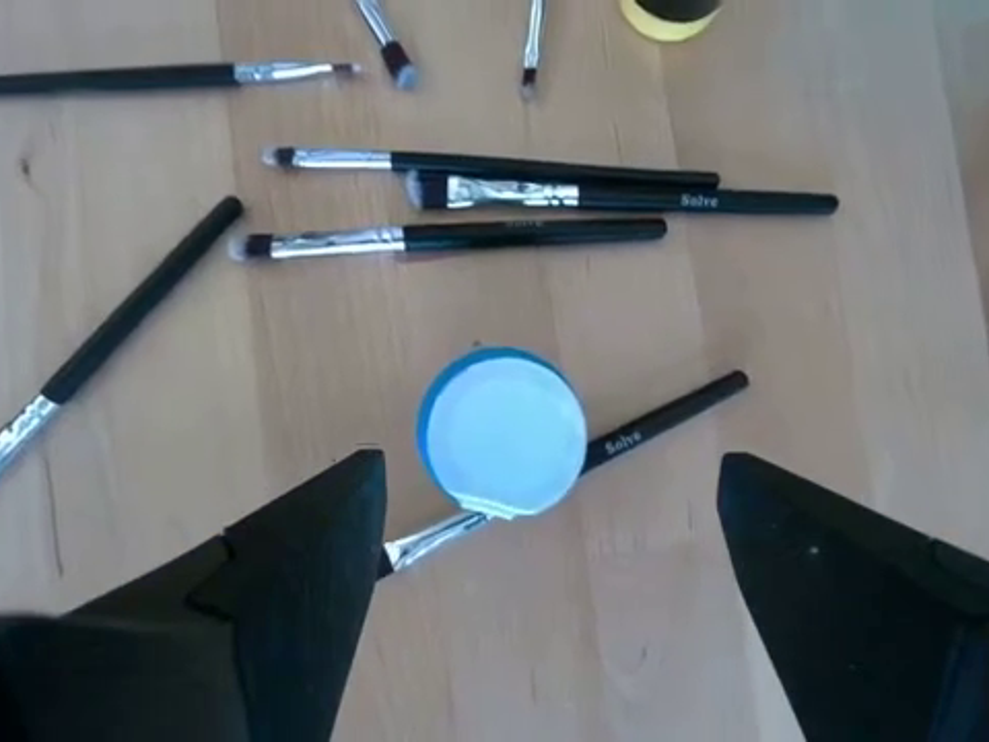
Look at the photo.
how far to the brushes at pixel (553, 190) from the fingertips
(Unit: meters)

About 0.125 m straight-line.

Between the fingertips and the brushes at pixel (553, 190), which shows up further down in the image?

The fingertips are further down in the image.

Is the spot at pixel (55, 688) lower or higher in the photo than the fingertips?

In the photo, the spot at pixel (55, 688) appears lower than the fingertips.

